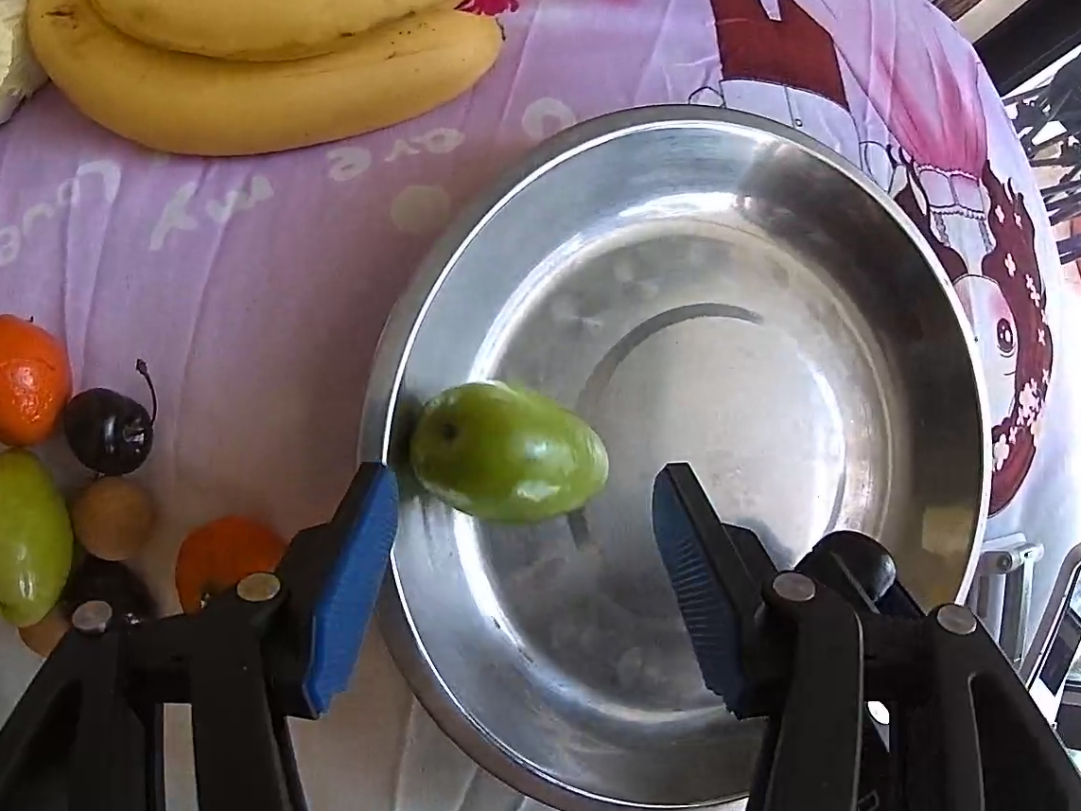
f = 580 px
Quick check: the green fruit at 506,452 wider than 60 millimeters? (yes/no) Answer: no
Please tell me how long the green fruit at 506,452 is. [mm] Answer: Around 52 millimeters long.
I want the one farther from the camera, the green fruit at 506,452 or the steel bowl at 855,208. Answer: My answer is the steel bowl.
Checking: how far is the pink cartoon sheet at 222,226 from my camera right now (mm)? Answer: That's 162 millimeters.
